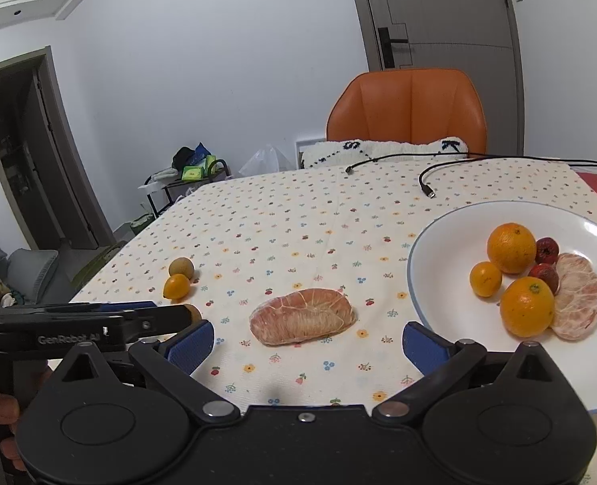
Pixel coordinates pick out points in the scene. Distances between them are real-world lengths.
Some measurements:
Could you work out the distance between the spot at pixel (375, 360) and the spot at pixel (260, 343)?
8.4 cm
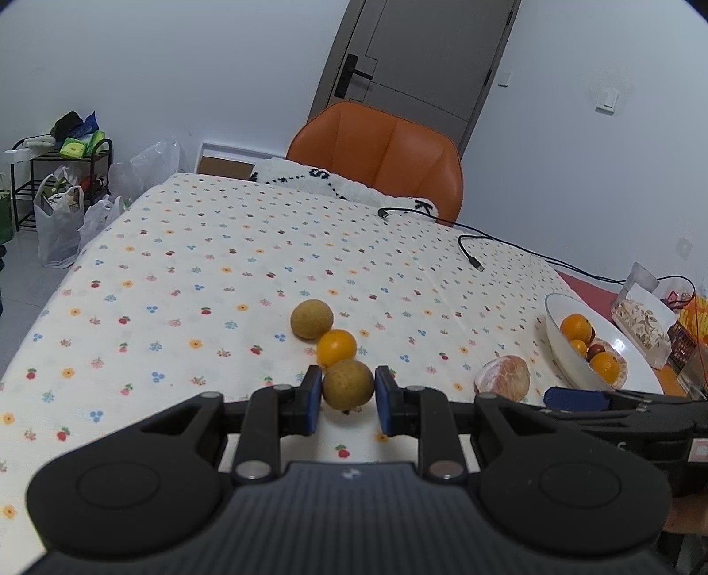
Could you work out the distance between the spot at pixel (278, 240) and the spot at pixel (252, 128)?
141.8 cm
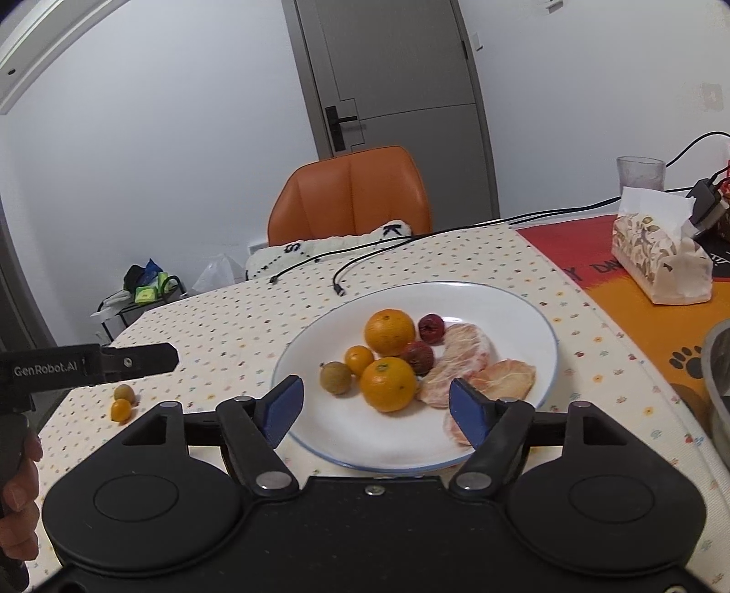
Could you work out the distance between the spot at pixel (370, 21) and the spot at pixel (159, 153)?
134.0 cm
